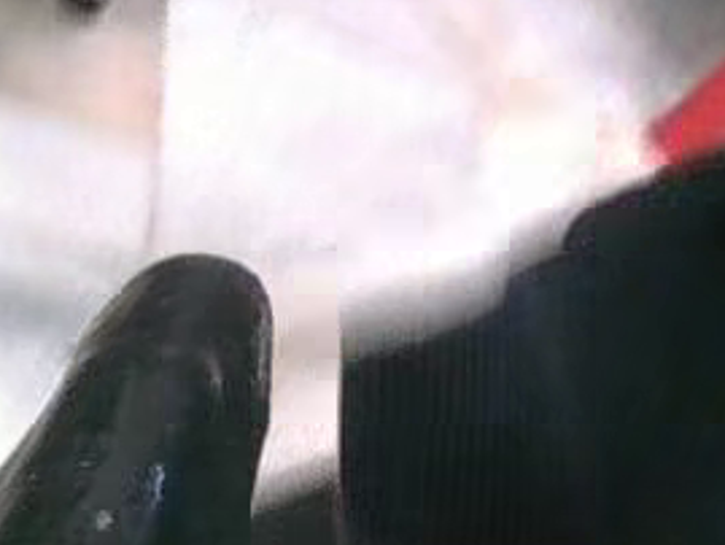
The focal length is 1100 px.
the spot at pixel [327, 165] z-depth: 102 centimeters
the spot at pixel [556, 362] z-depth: 10 centimeters
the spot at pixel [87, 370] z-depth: 8 centimeters
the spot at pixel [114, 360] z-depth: 8 centimeters
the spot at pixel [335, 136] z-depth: 104 centimeters
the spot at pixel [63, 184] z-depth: 91 centimeters
